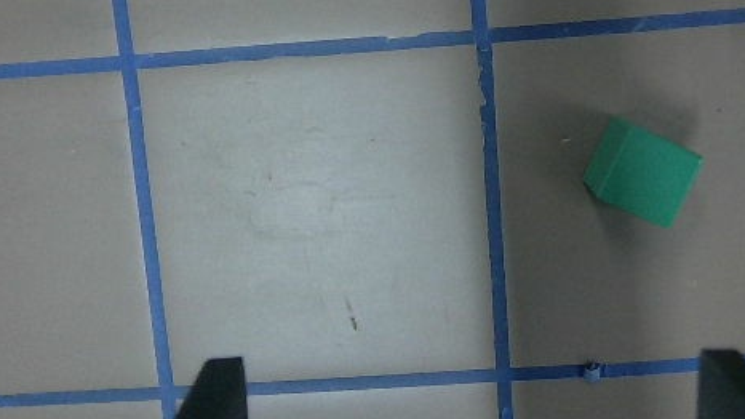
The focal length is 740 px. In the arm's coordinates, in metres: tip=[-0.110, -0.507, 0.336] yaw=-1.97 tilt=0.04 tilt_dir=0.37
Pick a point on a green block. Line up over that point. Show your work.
Green block: pixel (640, 173)
Where the gripper would land: (444, 144)
Offset right in the picture ≈ 0.117 m
Offset up in the picture ≈ -0.013 m
Picture right, in the arm's axes = (cos(yaw), sin(yaw)) = (cos(-1.97), sin(-1.97)) = (-0.389, -0.921)
Picture up, in the arm's axes = (-sin(yaw), cos(yaw)) = (0.921, -0.389)
Move = offset right × picture right + offset up × picture up = 0.117 × (-0.389, -0.921) + (-0.013) × (0.921, -0.389) = (-0.057, -0.103) m
Goal = tip + move = (-0.110, -0.507) + (-0.057, -0.103) = (-0.167, -0.610) m
Distance to move = √((-0.057)² + (-0.103)²) = 0.118 m
Lined up before moving (within 0.02 m)? 0.118 ≥ 0.02, so no
